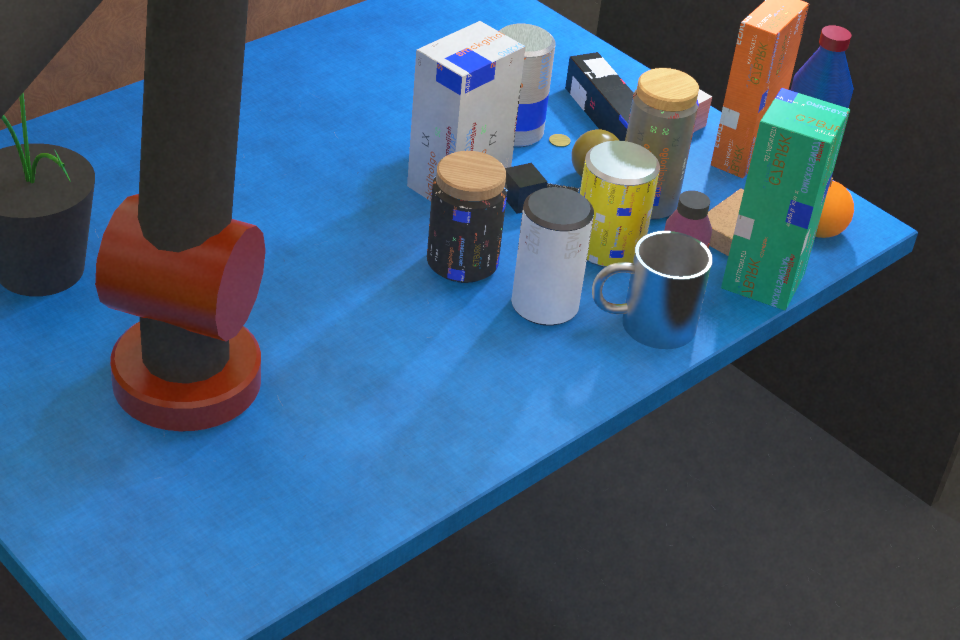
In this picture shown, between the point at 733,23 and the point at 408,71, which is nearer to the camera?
the point at 408,71

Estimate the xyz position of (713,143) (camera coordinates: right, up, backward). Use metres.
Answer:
(0.264, 0.199, -1.810)

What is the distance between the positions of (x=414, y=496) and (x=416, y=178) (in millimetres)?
439

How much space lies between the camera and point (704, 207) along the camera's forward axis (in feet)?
5.014

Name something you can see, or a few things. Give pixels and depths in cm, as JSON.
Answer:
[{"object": "jar", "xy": [466, 216], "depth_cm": 152.1}]

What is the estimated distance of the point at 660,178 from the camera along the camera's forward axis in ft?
5.402

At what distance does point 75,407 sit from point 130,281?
15.6cm

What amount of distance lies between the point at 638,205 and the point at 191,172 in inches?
19.15

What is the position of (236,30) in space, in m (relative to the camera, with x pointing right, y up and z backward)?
(-0.187, 0.222, -1.232)

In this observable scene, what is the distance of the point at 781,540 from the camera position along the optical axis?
2187 millimetres

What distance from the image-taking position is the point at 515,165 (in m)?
1.744

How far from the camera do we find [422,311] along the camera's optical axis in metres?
1.543

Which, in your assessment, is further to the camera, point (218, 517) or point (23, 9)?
point (218, 517)

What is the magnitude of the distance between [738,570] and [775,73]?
74.1cm

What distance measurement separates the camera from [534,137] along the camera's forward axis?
5.793 feet

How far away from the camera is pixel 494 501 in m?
1.386

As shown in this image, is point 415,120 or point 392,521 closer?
point 392,521

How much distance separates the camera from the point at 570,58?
6.044ft
